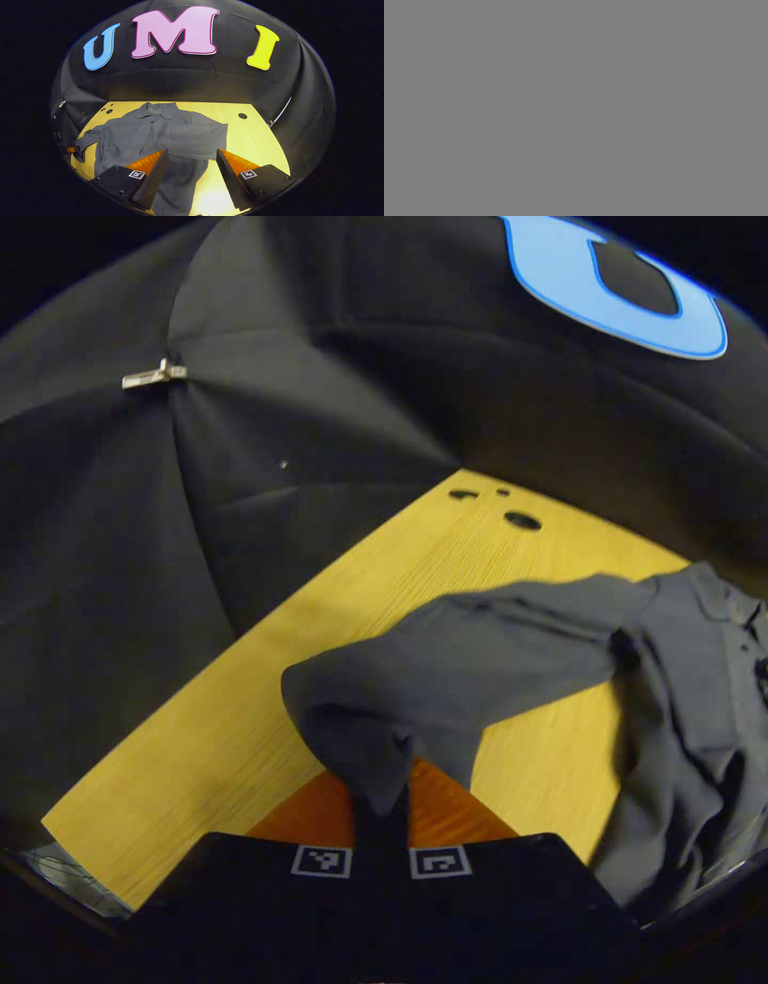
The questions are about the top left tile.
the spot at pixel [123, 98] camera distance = 544 millimeters.
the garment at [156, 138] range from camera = 297 millimeters.
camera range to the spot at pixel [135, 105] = 547 millimeters.
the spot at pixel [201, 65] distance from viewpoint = 378 millimeters.
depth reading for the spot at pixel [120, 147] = 279 millimeters.
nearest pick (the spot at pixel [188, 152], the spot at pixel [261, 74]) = The spot at pixel [188, 152].
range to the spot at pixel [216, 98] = 566 millimeters.
